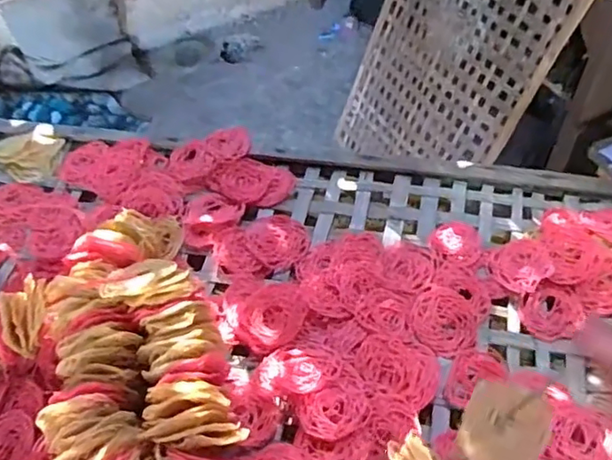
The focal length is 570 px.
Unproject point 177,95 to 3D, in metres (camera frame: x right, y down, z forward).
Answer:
(-0.496, -0.511, 2.315)

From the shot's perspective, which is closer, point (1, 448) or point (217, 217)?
point (1, 448)

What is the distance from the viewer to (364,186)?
0.71m

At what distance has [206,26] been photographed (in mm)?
2408

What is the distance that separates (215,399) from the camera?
0.48 meters

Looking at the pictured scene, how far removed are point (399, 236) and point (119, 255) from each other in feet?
1.00

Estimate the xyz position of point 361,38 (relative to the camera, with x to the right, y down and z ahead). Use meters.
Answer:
(0.217, -0.721, 2.284)

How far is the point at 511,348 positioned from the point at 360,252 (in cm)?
18.7

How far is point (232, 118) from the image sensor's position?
7.074 ft

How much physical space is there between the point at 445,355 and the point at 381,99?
136.0 centimetres

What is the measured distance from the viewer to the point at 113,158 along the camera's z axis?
735 mm

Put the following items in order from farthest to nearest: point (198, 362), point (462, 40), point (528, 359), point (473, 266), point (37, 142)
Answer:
point (462, 40) → point (37, 142) → point (473, 266) → point (528, 359) → point (198, 362)

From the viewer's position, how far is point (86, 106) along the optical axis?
2.19 metres

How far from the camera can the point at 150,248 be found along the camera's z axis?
0.59 meters

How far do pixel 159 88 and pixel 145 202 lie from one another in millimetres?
1769

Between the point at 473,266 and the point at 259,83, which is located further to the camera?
the point at 259,83

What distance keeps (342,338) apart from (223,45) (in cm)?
205.8

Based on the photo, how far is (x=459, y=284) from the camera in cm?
59.7

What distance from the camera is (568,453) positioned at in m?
0.48

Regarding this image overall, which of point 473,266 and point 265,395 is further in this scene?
point 473,266

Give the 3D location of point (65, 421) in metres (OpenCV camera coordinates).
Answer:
(-0.202, 0.162, 0.468)

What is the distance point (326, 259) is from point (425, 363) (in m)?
0.16

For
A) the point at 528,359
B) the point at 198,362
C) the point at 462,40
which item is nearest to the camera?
the point at 198,362
